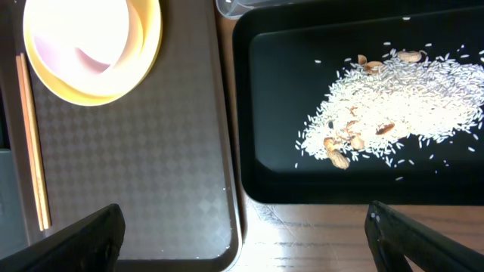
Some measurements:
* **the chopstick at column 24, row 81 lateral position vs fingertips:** 292 millimetres to the left
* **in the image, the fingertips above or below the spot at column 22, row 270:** above
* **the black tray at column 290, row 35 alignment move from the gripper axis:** 52 millimetres to the right / 60 millimetres up
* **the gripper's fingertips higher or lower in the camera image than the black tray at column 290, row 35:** lower
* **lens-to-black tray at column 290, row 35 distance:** 261 millimetres
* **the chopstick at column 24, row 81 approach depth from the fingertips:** 253 millimetres
